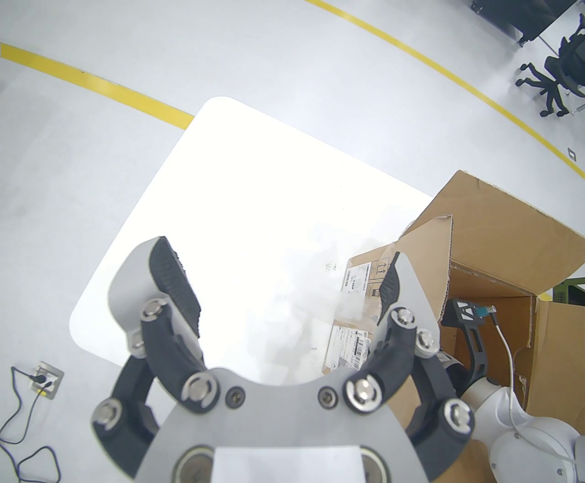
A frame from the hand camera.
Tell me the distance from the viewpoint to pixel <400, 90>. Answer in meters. 1.488 m
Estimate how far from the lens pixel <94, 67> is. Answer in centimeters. 109.7 cm
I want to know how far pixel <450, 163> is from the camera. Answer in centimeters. 143.6 cm
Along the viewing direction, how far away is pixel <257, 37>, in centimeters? 133.7 cm
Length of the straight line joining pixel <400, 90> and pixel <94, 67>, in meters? 1.925 m
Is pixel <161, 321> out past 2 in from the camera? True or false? True
